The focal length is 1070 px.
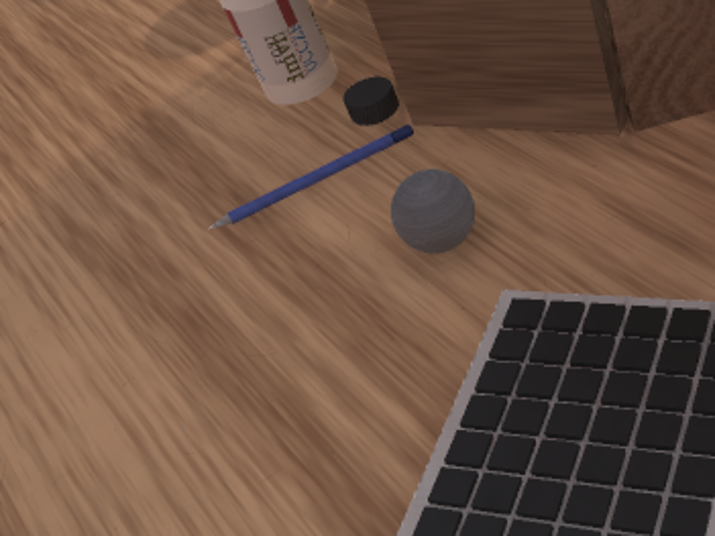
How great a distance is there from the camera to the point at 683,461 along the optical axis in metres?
0.39

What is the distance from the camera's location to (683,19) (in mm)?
529

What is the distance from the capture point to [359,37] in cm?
74.9

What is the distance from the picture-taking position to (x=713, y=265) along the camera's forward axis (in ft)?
1.58

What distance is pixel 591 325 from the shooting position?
0.46 metres

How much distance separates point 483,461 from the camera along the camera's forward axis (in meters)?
0.43

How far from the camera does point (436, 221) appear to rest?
0.53m

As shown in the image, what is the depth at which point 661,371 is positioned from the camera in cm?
42.9

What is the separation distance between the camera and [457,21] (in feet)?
1.88
